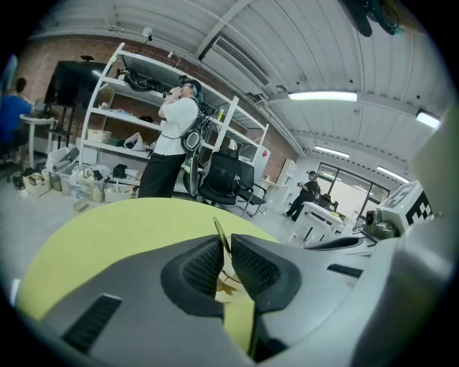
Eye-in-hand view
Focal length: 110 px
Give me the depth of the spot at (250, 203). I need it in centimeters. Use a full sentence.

The distance from the camera to the spot at (250, 203) is 191.9 cm.

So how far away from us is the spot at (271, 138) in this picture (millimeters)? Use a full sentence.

From the viewpoint of this photo, the spot at (271, 138) is 3873 mm away.

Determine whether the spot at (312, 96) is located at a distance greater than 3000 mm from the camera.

no

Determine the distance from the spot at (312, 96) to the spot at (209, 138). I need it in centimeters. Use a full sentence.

Measured point to point, the spot at (312, 96) and the spot at (209, 138) are 236.9 cm apart.

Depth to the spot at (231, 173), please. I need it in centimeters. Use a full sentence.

The spot at (231, 173) lies at roughly 194.4 cm from the camera.

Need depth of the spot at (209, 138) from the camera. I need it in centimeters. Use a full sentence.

In this image, the depth of the spot at (209, 138) is roughly 248.6 cm.

